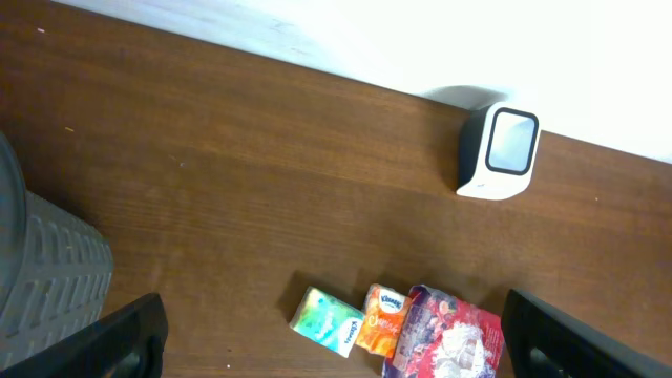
Distance from the claw tips to the orange pack at (x=385, y=306) is estimated at 350 mm.
Projected onto the approach axis, the distance from the fingertips to the grey bin at (x=57, y=266) comes to 103 mm.
Seen from the wrist camera, the grey bin at (x=57, y=266) is offset from the fingertips by 181 mm to the left.
